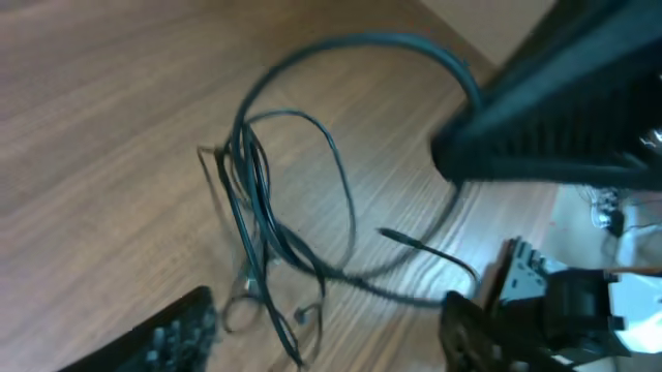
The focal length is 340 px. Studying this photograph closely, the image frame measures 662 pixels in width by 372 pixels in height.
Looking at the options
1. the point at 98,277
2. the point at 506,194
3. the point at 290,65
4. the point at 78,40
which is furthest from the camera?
the point at 506,194

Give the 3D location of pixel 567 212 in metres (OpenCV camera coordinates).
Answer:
(1.396, 0.151, 1.970)

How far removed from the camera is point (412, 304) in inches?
17.49

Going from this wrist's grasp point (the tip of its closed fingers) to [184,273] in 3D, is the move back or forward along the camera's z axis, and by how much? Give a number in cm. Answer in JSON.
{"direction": "forward", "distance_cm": 26.8}

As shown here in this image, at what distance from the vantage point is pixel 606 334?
32.2 centimetres

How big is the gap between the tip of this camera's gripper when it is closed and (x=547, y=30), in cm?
10.7

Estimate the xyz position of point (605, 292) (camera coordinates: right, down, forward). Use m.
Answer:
(0.277, 0.107, 0.336)

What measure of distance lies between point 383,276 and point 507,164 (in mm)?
361

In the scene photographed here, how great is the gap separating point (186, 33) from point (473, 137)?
524 mm

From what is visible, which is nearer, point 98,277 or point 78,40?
point 98,277

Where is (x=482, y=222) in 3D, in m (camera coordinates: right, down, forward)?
(0.249, 0.059, 0.552)

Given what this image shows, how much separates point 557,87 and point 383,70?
1.855 ft

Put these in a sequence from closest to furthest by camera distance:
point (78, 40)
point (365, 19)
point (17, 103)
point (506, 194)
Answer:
1. point (17, 103)
2. point (78, 40)
3. point (506, 194)
4. point (365, 19)

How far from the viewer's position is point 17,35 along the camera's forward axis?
409mm

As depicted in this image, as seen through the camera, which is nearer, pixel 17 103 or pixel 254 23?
pixel 17 103

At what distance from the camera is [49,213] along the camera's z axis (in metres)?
0.342

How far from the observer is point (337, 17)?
2.115 feet

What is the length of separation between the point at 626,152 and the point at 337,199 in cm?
37.6

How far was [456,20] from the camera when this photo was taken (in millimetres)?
761

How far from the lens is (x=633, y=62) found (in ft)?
0.279

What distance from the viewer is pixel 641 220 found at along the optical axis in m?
2.169

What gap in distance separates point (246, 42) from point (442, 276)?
469 millimetres

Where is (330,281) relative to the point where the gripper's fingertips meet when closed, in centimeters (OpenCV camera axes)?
(-0.1, 8.4, 32.2)

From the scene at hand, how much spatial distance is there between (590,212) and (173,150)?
243.3cm

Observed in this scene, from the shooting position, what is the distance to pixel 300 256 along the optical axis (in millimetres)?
417

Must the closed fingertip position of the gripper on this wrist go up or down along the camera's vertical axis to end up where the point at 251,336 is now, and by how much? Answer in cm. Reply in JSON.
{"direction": "down", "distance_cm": 12.8}
